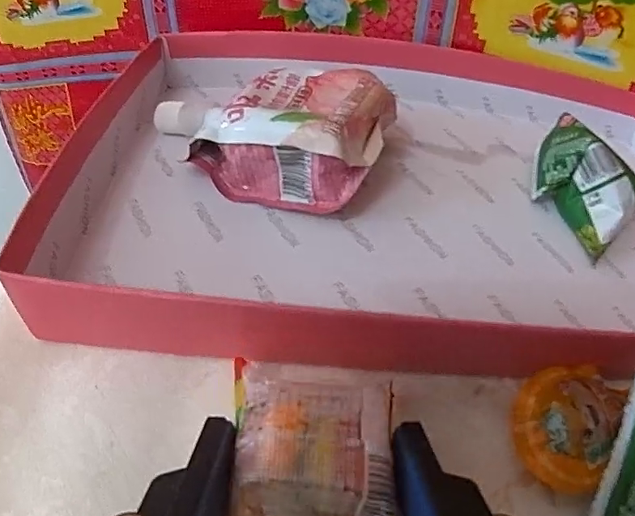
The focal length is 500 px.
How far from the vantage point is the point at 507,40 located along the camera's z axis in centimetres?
23.3

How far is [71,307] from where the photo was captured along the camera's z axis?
0.406ft

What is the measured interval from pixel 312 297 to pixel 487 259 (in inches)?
2.65

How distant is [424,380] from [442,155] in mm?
116

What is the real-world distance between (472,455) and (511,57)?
209 millimetres

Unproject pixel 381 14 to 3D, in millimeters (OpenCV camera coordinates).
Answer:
(33, -127, 234)

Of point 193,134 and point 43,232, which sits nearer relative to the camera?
point 43,232

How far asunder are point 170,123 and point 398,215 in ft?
0.350

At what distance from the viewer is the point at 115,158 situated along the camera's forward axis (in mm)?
197

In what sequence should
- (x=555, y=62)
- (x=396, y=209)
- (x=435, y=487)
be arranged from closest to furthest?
(x=435, y=487) → (x=396, y=209) → (x=555, y=62)

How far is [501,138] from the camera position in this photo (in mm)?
234

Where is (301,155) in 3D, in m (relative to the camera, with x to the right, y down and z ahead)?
(-0.005, -0.035, 0.165)

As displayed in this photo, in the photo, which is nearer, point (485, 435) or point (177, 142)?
point (485, 435)

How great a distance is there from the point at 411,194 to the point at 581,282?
0.076 m

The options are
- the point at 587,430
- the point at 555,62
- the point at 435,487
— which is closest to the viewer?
the point at 435,487

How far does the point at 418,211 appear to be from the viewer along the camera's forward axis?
0.622ft

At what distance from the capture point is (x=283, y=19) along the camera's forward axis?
24.2 cm

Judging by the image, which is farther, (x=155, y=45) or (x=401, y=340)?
(x=155, y=45)

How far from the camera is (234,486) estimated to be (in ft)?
0.318

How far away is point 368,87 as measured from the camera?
194 mm

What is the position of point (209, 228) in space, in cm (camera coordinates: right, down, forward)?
(-3.9, -1.1, 17.7)

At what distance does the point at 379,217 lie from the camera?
0.186 meters

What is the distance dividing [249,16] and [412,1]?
0.085 meters
